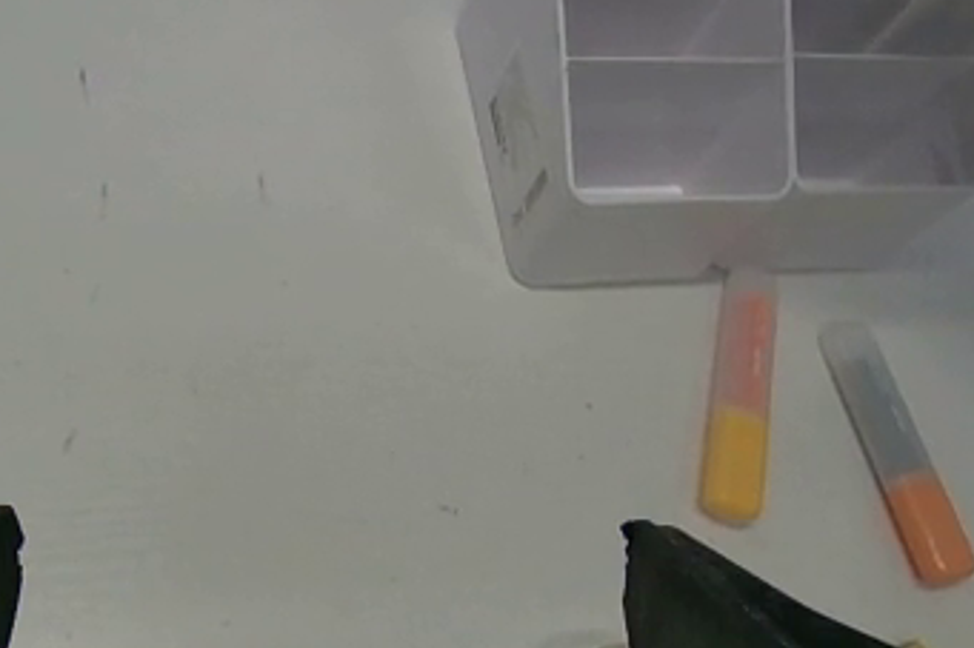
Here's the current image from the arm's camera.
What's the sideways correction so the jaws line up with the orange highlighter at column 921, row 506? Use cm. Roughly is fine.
23 centimetres to the right
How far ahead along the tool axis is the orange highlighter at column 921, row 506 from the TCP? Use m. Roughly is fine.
0.18 metres
